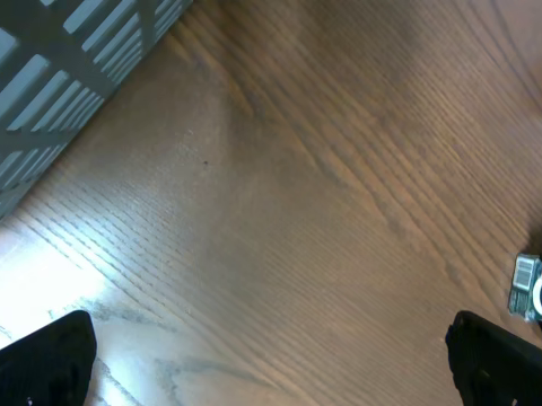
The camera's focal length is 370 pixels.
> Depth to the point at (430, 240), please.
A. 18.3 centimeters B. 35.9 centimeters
B. 35.9 centimeters
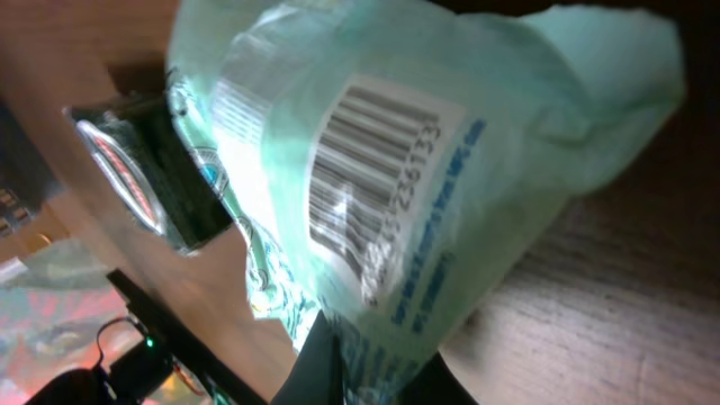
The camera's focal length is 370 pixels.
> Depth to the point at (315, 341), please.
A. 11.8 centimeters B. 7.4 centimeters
B. 7.4 centimeters
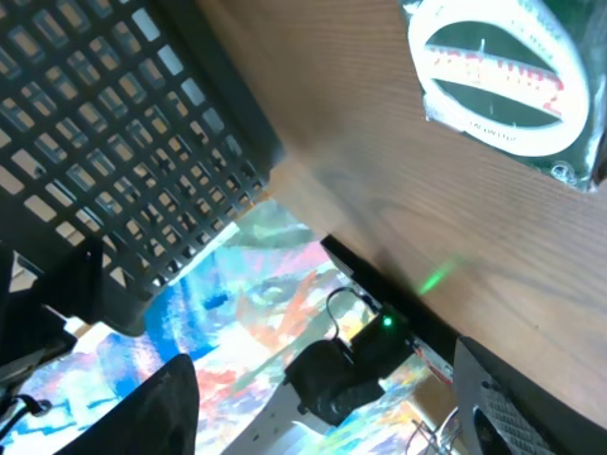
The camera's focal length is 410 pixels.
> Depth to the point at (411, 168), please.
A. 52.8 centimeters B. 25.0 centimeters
B. 25.0 centimeters
